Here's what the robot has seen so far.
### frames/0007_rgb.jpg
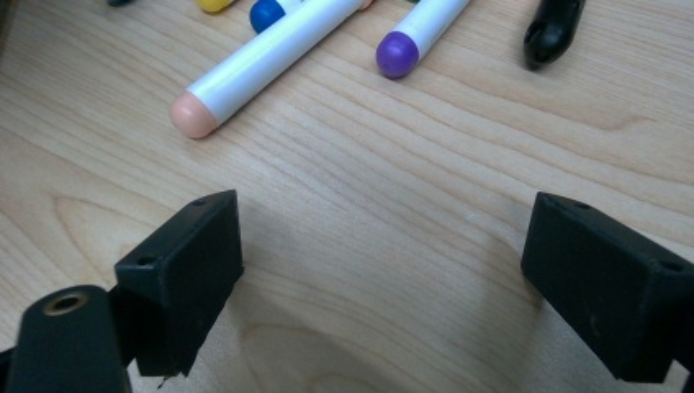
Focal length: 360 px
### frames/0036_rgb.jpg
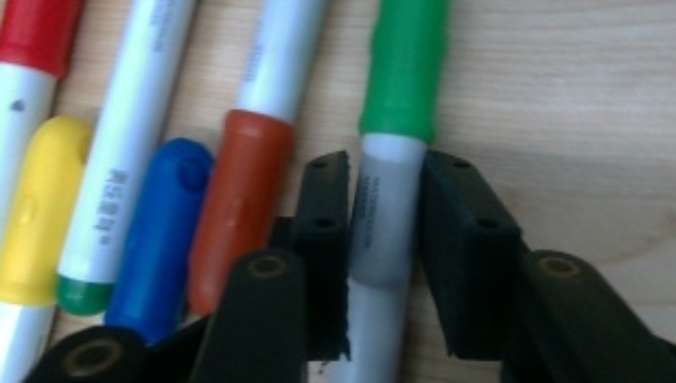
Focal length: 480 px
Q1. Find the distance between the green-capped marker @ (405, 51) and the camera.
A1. Estimated at 3.6 inches.

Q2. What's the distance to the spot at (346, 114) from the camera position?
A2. 4.7 inches, roughly.

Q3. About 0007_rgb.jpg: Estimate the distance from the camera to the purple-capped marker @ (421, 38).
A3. It's about 5.0 inches away.

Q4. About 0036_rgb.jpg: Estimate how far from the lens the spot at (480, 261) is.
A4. Maybe 2.8 inches.

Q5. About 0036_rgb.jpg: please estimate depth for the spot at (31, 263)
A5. It's 4.6 inches away.

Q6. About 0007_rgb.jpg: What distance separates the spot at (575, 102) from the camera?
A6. I'd say 5.1 inches.

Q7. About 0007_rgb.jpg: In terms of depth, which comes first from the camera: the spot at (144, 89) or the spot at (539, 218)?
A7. The spot at (539, 218) is in front.

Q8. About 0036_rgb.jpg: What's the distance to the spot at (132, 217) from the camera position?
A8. The spot at (132, 217) sits about 4.5 inches away.

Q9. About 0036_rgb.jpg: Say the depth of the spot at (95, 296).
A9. I'd say 4.5 inches.

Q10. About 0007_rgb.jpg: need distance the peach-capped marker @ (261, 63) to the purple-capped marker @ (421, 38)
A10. Just about 2.3 inches.

